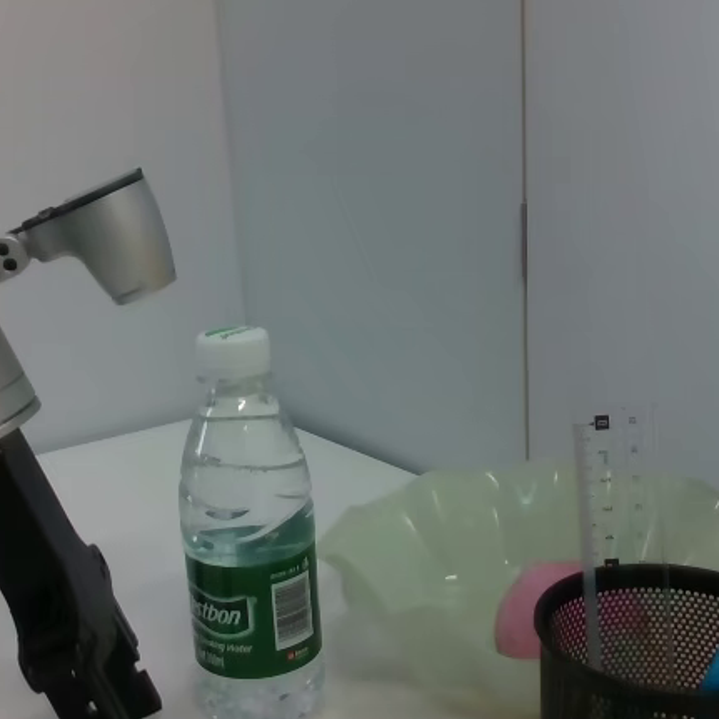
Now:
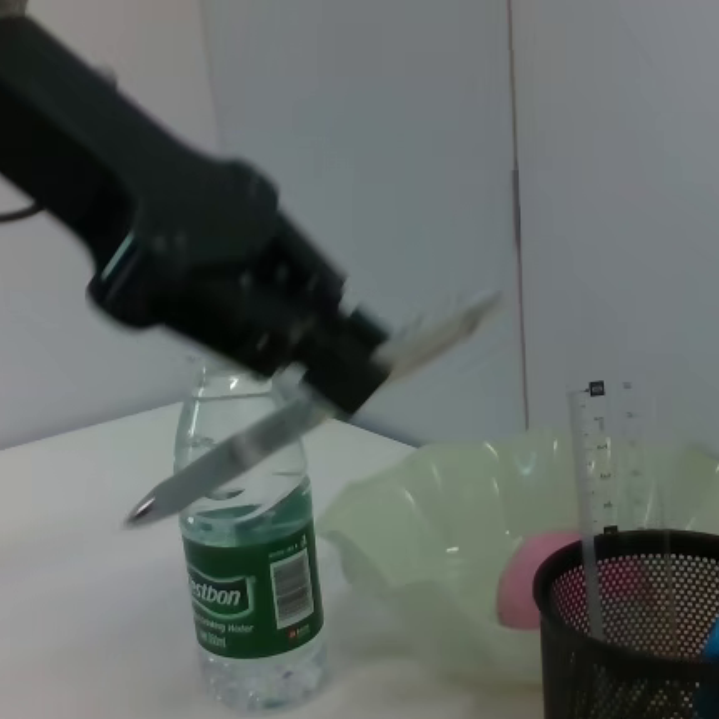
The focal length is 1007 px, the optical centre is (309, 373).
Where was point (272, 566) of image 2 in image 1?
[273, 587]
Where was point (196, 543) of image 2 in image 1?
[198, 561]
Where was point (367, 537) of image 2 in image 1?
[368, 562]
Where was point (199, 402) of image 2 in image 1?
[207, 422]
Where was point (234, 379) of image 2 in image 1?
[242, 400]
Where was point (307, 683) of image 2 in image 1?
[303, 705]
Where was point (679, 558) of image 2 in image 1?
[678, 592]
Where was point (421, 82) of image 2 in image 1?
[434, 113]
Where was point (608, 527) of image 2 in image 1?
[609, 560]
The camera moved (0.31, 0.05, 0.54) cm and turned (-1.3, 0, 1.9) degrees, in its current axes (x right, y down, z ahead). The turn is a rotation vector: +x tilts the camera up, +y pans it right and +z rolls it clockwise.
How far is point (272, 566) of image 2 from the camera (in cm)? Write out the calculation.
Match in image 1: (273, 587)
Lens distortion: small
With the camera's turn undone = (273, 587) rotated by (1.3, 0, -1.9) degrees = (280, 564)
Disparity in x = 280 - 272 = 8 px, too small to triangulate
Depth ≈ 42.8 cm
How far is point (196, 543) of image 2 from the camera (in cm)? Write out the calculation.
Match in image 1: (198, 561)
Lens distortion: small
With the camera's turn undone = (198, 561) rotated by (1.3, 0, -1.9) degrees = (204, 541)
Disparity in x = 204 - 196 = 8 px, too small to triangulate
Depth ≈ 43.1 cm
